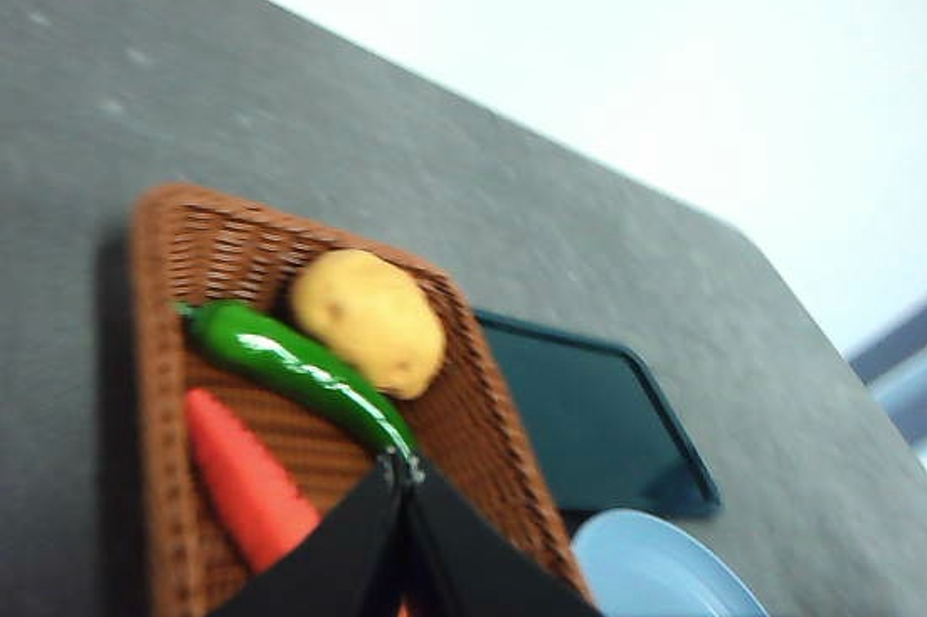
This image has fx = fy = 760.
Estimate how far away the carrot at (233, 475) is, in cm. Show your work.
Physical size ≈ 2.8 cm
Opposite edges: (209, 493), (267, 451)
Size in pixels = √((267 − 209)² + (493 − 451)²) = 72 px
Distance = focal length × physical size / size in pixels = 760 × 2.8 / 72 = 29.6 cm
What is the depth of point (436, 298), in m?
0.435
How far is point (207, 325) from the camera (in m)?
0.351
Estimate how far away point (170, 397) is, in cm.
27.5
